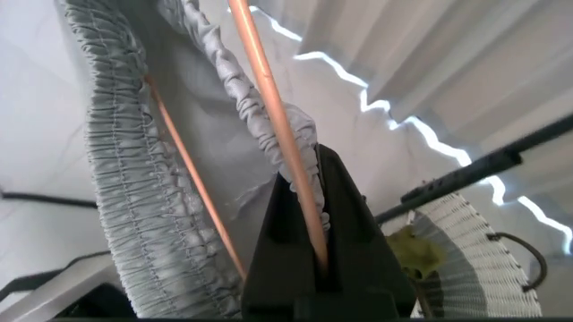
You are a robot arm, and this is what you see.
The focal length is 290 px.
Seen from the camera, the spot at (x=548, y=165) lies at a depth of 116.5 cm.
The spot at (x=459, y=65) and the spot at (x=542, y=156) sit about 52.5 cm from each other.
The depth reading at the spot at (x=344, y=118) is 133.3 cm.
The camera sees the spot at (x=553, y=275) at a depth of 119.3 cm.
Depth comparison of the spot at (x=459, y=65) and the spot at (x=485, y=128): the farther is the spot at (x=485, y=128).
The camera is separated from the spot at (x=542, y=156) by 115.2 cm.
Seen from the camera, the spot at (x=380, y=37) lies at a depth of 119.7 cm.
